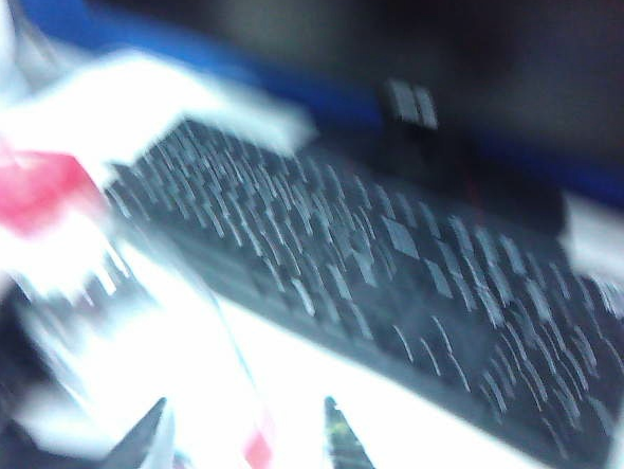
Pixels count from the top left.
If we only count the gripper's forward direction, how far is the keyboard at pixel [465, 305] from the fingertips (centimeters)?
Roughly 19.4 centimeters
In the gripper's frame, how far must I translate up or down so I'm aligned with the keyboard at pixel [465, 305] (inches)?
5.9 inches down
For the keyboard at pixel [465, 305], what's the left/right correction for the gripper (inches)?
5.0 inches to the right
